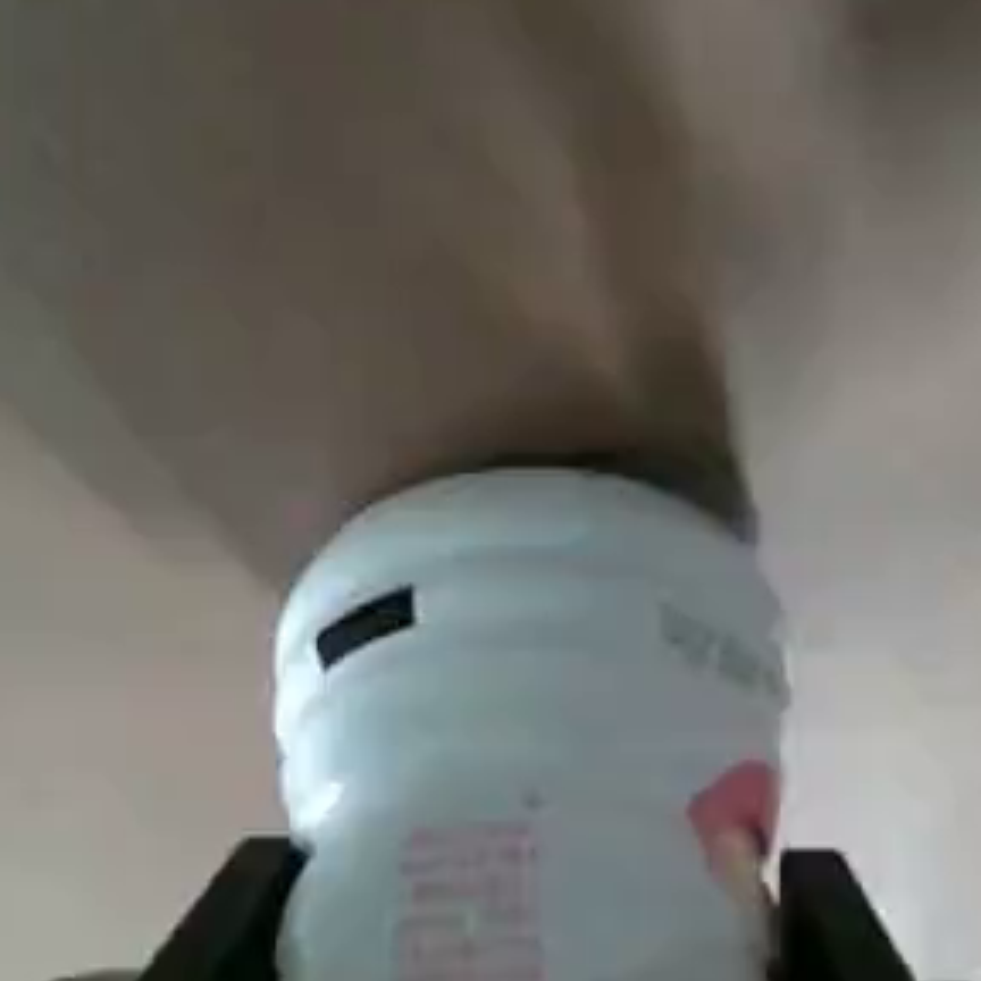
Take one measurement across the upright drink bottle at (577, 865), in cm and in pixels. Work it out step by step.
True span ≈ 4.4 cm
Edge pixels: (308, 865), (764, 865)
Span in the image = 764 - 308 = 456 px
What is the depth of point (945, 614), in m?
0.187
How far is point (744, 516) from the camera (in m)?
0.163
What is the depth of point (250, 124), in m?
0.110
